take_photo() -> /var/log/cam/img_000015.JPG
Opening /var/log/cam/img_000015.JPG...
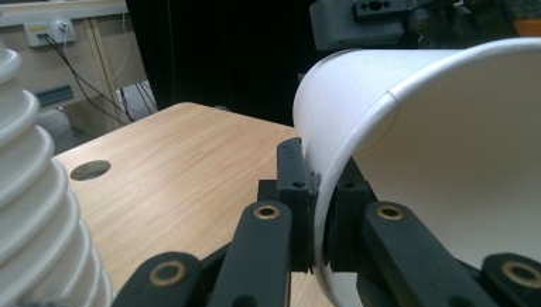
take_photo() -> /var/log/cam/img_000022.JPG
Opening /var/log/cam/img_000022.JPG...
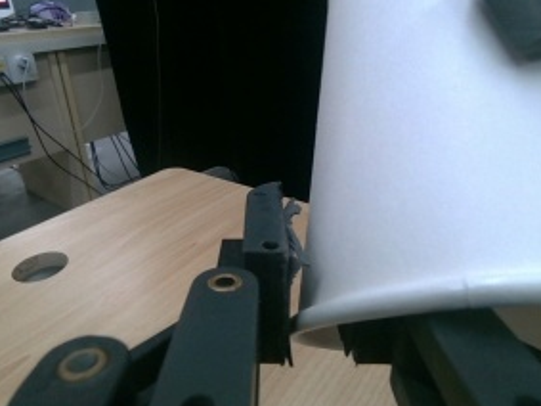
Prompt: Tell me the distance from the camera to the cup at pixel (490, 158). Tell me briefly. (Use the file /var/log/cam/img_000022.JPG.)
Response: Estimated at 2.7 inches.

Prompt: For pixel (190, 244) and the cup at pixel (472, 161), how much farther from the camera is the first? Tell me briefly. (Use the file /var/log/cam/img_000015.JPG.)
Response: Pixel (190, 244) sits 6.0 inches further back.

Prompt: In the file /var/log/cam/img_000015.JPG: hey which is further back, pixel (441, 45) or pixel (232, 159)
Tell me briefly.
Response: Pixel (232, 159), it's more distant.

